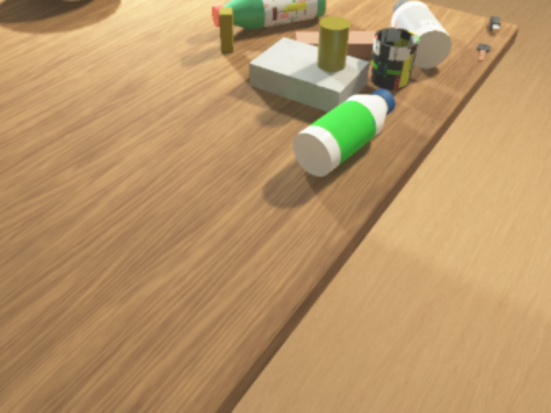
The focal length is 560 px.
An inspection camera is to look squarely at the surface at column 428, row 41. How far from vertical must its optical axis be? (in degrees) 89
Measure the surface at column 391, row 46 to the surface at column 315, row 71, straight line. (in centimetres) 9.4
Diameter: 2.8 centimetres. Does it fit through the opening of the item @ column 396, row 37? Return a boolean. True
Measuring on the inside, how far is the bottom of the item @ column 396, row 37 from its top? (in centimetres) 5.5
